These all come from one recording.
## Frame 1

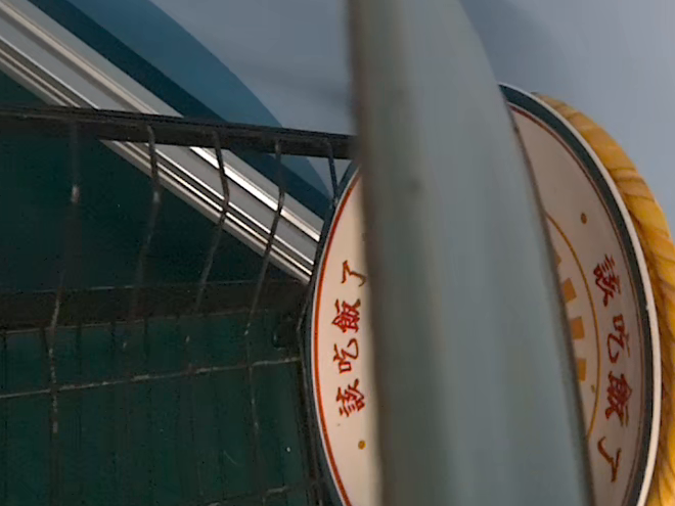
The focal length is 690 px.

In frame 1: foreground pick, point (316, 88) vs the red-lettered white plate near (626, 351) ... the red-lettered white plate near (626, 351)
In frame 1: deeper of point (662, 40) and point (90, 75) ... point (90, 75)
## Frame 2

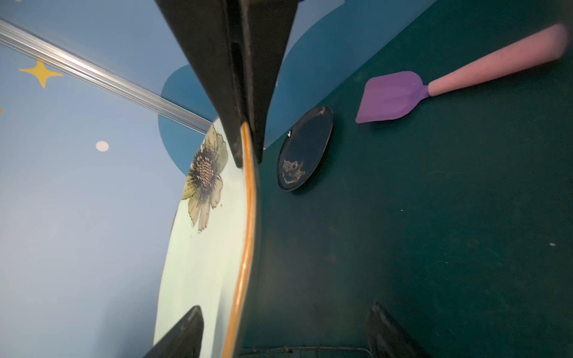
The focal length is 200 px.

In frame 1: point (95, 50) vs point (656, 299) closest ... point (656, 299)
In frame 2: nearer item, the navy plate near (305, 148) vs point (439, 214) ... point (439, 214)
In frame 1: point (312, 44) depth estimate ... 0.407 metres
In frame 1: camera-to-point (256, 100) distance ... 0.467 metres
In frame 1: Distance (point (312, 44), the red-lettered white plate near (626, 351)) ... 0.282 metres
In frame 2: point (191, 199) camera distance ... 0.205 metres
